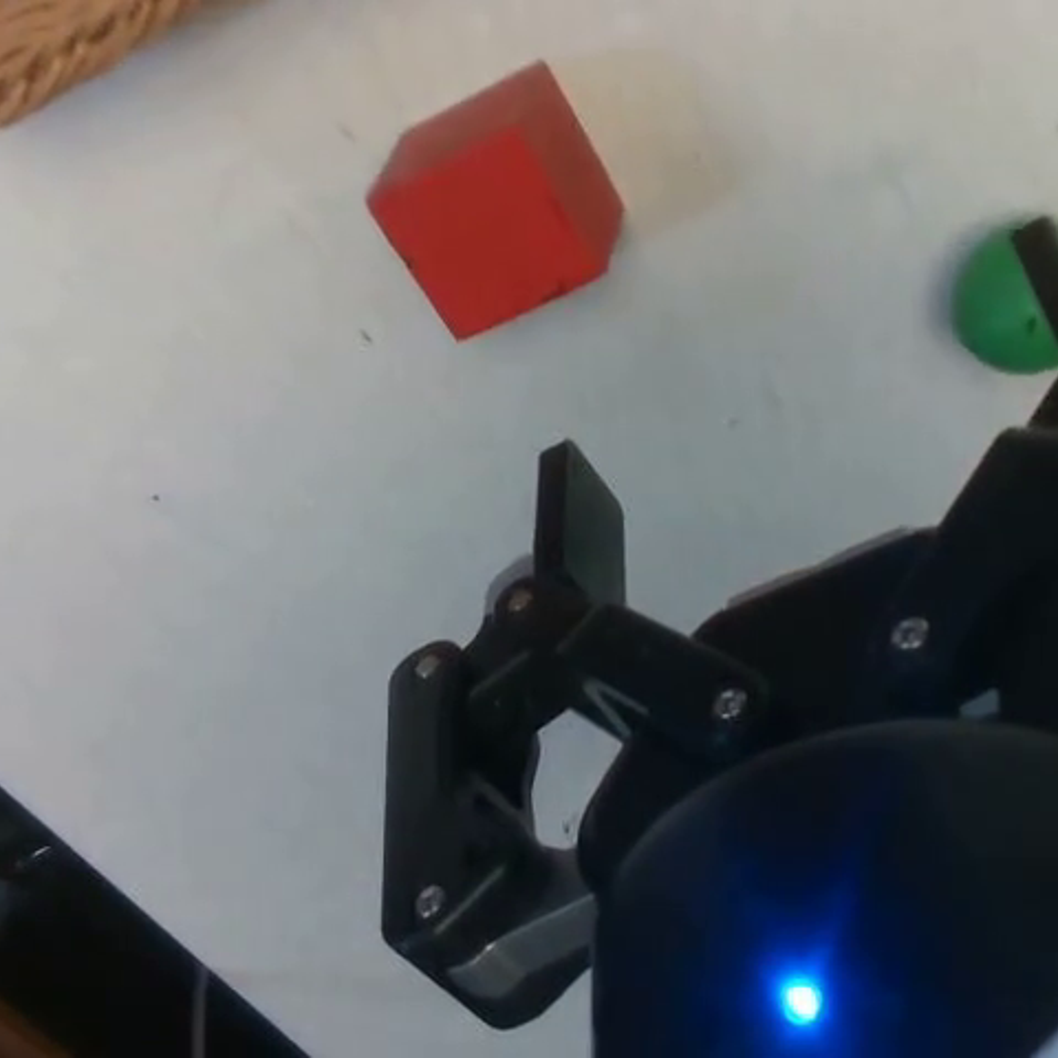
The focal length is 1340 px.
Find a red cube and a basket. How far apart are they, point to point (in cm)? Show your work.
Red cube: at (494, 199), depth: about 35.6 cm
Basket: at (5, 56), depth: about 33.9 cm
Difference in the image plane: about 12.5 cm
Depth difference = 35.6 - 33.9 = 1.7 cm
Straight-line distance = sqrt(difference in the image plane^2 + depth difference^2) = sqrt(12.5^2 + 1.7^2) = 12.6 cm
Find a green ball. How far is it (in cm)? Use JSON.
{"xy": [999, 320], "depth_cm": 37.7}
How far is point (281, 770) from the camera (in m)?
0.585
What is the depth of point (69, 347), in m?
0.458
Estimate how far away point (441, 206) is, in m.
0.358
